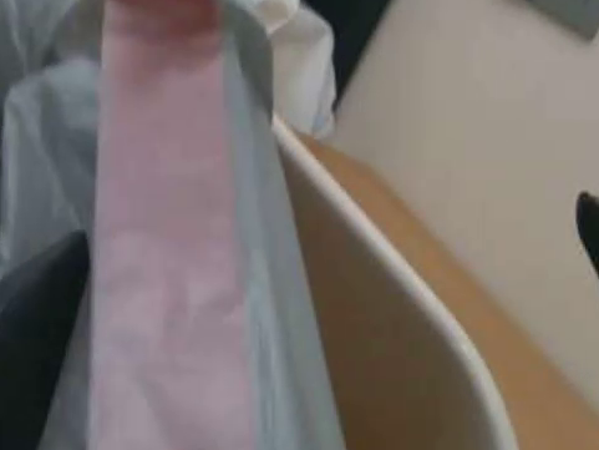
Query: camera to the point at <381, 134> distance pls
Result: About 81.7 centimetres.
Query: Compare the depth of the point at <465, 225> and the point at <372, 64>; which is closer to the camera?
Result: The point at <465, 225>.
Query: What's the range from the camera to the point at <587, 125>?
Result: About 64.7 centimetres.
